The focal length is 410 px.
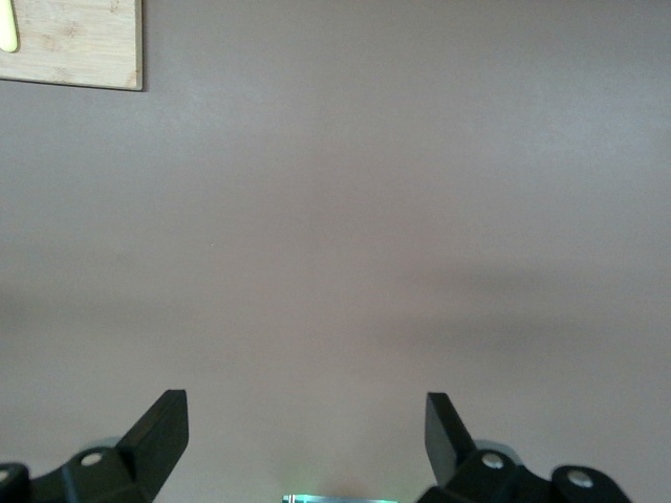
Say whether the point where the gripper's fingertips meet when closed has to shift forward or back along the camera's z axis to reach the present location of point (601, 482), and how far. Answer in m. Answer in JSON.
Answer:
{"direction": "back", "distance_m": 0.071}

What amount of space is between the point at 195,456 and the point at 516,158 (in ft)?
2.219

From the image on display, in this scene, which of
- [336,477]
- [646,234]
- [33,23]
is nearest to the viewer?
[33,23]

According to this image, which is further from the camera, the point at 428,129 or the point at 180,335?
the point at 180,335

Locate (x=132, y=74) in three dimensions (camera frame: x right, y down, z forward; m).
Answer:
(-0.266, -0.231, 0.520)

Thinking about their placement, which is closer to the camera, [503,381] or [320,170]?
[320,170]

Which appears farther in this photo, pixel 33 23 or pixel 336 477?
pixel 336 477

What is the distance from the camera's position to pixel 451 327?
61.0 cm

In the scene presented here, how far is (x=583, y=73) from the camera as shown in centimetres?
52.9

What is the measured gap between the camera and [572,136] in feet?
1.794

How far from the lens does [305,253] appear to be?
585 mm

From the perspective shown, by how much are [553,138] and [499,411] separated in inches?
16.51

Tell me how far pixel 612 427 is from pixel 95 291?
835mm

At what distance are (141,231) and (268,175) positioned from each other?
0.203 metres

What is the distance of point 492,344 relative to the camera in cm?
61.5

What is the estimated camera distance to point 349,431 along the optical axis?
0.650 meters

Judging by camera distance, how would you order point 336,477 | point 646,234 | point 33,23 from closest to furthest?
1. point 33,23
2. point 646,234
3. point 336,477

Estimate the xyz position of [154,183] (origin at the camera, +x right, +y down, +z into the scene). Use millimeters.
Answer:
(-256, -97, 564)

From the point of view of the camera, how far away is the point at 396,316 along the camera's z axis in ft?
1.989

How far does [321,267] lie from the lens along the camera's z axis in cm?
59.0

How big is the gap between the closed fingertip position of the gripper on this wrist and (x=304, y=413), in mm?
520

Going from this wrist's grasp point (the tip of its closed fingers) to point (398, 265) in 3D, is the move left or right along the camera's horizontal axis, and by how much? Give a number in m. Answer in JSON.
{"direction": "right", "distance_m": 0.099}

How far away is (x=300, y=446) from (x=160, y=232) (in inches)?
15.90

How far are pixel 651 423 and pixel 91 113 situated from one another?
96.0cm

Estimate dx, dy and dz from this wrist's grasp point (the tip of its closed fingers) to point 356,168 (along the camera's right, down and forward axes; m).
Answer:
(0.037, -0.177, 0.394)

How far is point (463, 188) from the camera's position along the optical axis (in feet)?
1.848

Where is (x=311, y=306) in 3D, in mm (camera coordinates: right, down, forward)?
(-39, 79, 603)
